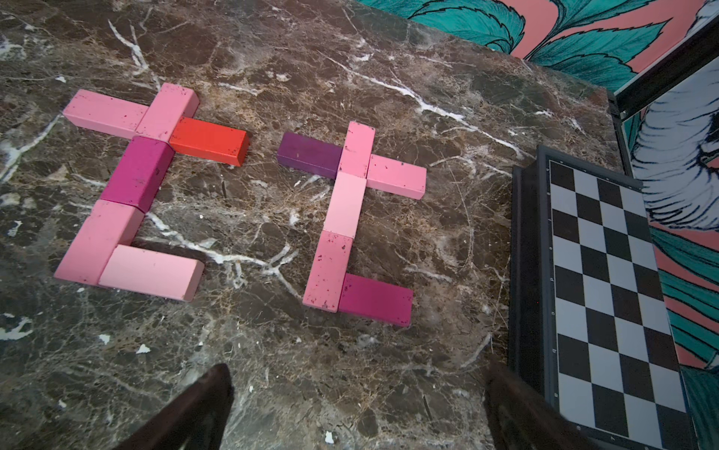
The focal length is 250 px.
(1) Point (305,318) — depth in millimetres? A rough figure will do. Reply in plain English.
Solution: It's roughly 209 millimetres from the lens.
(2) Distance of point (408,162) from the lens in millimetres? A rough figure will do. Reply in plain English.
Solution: Close to 280 millimetres.
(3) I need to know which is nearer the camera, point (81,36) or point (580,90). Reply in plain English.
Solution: Looks like point (81,36).
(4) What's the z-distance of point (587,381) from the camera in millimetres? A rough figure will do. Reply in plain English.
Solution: Estimated at 194 millimetres.
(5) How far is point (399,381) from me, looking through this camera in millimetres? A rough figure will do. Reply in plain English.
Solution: That's 206 millimetres.
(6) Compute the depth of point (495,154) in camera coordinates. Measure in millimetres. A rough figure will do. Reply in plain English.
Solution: Its depth is about 306 millimetres.
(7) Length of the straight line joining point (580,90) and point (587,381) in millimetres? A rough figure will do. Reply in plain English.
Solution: The distance is about 388 millimetres.
